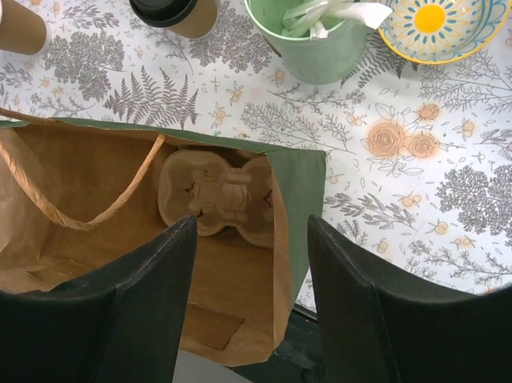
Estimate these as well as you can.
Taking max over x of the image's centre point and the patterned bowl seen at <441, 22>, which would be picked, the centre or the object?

the object

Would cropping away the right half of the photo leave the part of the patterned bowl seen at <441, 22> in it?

no

